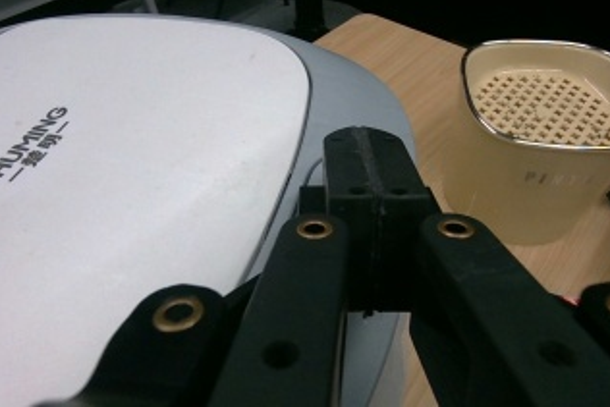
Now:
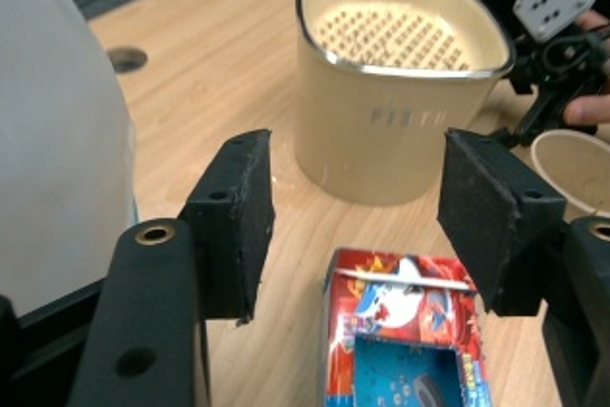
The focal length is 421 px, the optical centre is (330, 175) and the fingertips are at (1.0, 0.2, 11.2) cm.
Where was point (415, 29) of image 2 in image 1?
[563, 93]
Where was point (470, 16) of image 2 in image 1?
out of view
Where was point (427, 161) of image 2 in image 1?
[569, 212]
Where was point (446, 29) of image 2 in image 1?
[593, 92]
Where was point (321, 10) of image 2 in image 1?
[479, 76]
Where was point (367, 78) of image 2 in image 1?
[520, 146]
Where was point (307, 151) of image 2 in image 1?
[455, 192]
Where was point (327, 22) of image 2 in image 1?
[482, 87]
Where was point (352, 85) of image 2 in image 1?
[505, 150]
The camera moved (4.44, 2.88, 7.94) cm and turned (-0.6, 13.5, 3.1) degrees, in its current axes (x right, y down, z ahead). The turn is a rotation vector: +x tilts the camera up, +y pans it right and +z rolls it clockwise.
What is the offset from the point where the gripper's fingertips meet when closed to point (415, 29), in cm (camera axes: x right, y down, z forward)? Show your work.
Same point in image 1: (563, 93)
Lens distortion: small
With the camera's turn undone = (563, 93) rotated by (0.6, -13.5, -3.1) degrees = (443, 87)
Shift in y = 87 - 29 = 58 px
Pixels from centre = 87 - 175 = -88 px
Depth = (focal length * move down - pixels from centre * move ahead) / shift = (421 * 2.88 - (-88) * 7.94) / 58 = (1212.48 - (-698.72)) / 58 = 1911.2 / 58 = 33.0 cm
Right of the camera = (x - centre x) * depth / focal length = (415 - 330) * 33.0 / 421 = 6.7 cm
Down from the camera = (y - centre y) * depth / focal length = (29 - 175) * 33.0 / 421 = -11.4 cm
Offset = (right, down, depth) - fingertips = (6.7, -11.4, 33.0) - (1.0, 0.2, 11.2) = (5.7, -11.6, 21.8) cm
Between the fingers? no
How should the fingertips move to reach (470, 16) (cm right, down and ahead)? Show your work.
Same point in image 1: out of view, so can't triangulate
Depth by eye ≈ 32.3 cm
Right of the camera ≈ 10.8 cm
Down from the camera ≈ -12.4 cm
Offset = (right, down, depth) - fingertips = (10.8, -12.4, 32.3) - (1.0, 0.2, 11.2) = (9.8, -12.6, 21.1) cm
Between the fingers? no
